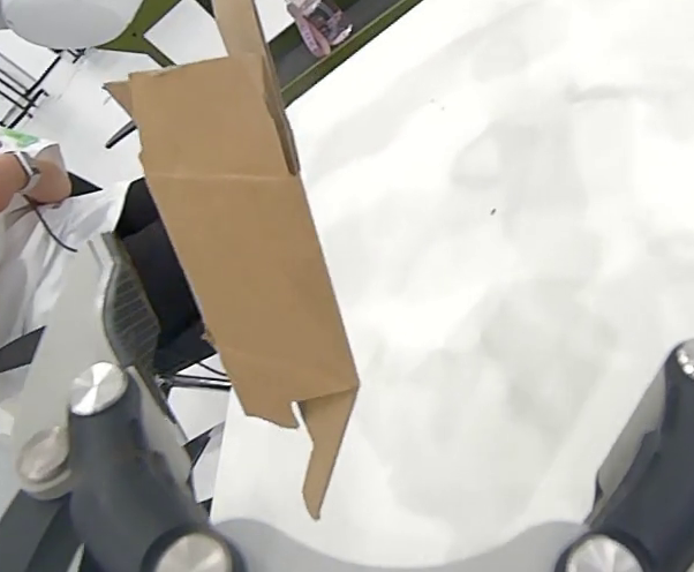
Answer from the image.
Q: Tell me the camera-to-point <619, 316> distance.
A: 280 mm
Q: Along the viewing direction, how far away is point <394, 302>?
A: 411 mm
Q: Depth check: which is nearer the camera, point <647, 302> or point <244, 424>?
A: point <647, 302>
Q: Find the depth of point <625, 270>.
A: 288 mm
